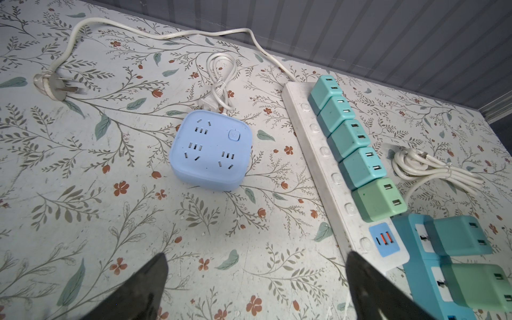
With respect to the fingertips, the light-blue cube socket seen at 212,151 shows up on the left side of the frame.
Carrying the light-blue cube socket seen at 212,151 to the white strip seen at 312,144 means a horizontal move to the right in the frame.
